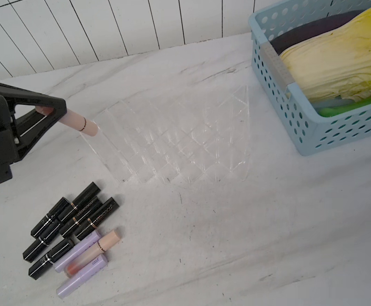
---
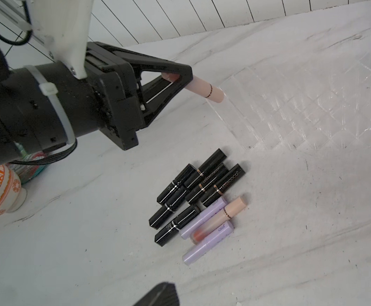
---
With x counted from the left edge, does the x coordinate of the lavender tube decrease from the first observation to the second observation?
no
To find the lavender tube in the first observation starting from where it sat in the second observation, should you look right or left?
left
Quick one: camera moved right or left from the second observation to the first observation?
right
